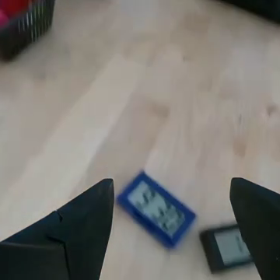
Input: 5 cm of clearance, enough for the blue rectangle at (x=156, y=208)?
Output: Yep.
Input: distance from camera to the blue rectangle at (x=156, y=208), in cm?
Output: Depth: 21.3 cm.
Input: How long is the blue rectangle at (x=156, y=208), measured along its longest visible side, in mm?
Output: Roughly 63 mm.
